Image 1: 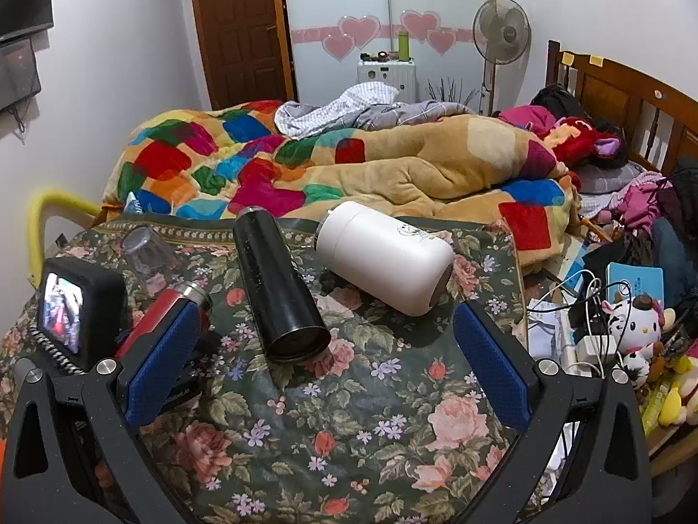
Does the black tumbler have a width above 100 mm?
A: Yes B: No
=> B: No
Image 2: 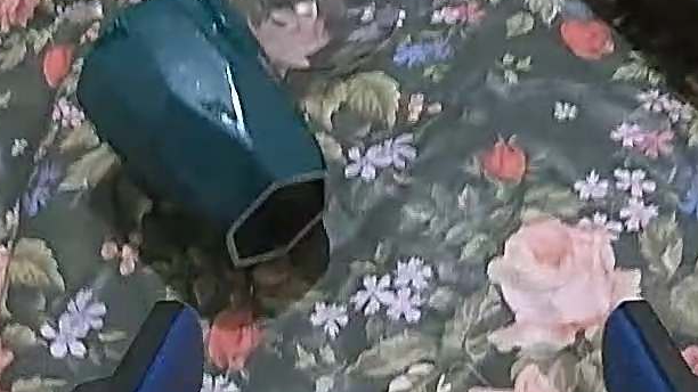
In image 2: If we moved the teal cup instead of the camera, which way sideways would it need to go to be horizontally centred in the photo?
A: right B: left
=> A: right
